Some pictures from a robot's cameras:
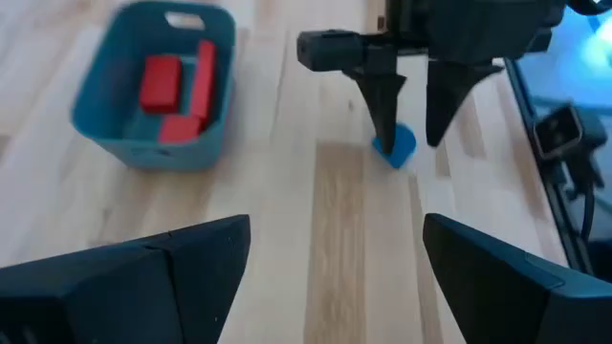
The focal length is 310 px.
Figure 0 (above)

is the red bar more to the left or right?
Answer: Left.
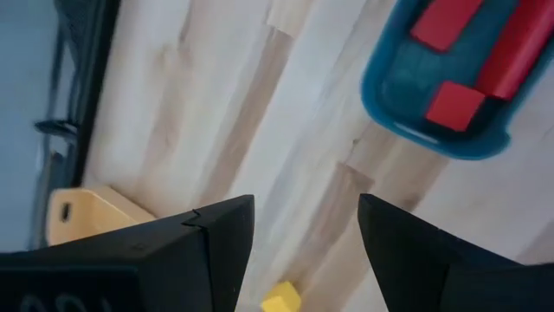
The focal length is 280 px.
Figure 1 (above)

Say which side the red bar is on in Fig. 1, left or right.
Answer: Right.
